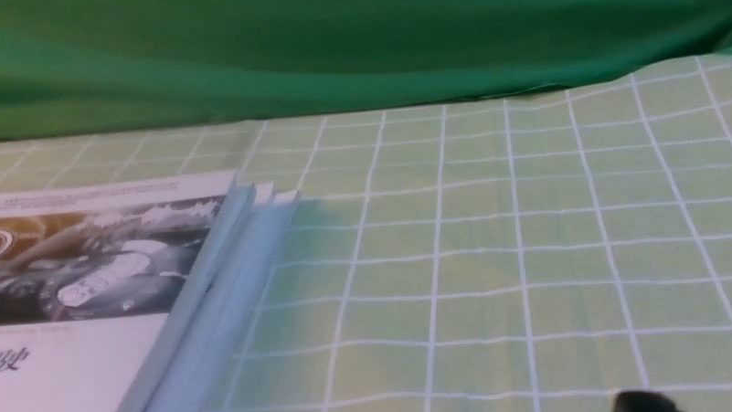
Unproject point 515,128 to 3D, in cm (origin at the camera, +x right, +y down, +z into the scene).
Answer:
(9.5, -4.9, 51.9)

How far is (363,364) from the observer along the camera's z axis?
35.6cm

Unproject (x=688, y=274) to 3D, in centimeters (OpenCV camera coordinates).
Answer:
(14.5, 3.1, 36.4)

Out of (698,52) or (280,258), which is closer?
(280,258)

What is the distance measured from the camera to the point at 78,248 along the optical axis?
40.0 centimetres

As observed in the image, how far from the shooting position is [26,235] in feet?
1.383

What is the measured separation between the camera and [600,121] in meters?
0.506

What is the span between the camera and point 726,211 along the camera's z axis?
1.306 ft

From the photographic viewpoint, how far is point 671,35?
0.573m

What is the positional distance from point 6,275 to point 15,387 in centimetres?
8.9

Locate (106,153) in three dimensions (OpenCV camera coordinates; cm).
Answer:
(-18.1, -3.7, 60.3)

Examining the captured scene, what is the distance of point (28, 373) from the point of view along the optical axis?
1.059 feet

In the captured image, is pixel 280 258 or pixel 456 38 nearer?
pixel 280 258

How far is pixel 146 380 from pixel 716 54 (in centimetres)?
42.5

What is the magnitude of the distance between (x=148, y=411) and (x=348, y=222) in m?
0.168

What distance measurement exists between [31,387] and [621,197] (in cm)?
29.1

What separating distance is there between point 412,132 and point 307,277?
156 millimetres

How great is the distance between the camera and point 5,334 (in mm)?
350

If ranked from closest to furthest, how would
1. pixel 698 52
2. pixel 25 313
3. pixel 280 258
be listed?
pixel 25 313 → pixel 280 258 → pixel 698 52

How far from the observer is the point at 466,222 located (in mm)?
438

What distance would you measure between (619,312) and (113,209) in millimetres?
251

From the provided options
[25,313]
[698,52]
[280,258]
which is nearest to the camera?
[25,313]

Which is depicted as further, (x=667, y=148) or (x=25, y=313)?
(x=667, y=148)
